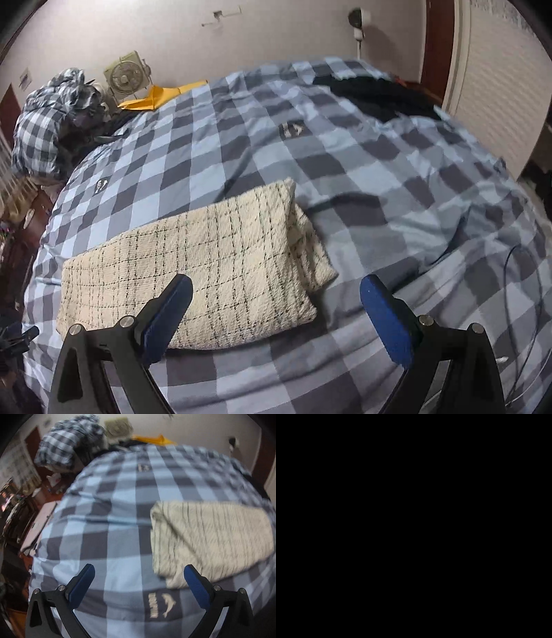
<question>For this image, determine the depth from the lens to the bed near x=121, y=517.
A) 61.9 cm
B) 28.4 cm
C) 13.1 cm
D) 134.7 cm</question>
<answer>B)</answer>
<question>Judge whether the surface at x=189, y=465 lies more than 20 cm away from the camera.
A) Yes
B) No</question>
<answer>A)</answer>
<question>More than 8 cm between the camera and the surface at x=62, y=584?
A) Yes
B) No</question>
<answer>A)</answer>
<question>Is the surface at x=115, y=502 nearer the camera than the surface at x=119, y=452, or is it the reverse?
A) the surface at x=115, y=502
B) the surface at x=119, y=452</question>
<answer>A)</answer>
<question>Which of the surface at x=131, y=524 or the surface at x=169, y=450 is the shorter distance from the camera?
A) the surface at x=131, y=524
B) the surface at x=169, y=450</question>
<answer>A)</answer>
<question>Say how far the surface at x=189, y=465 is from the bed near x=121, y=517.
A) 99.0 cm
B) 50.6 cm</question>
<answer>B)</answer>
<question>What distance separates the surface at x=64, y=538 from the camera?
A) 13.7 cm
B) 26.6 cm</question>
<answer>B)</answer>
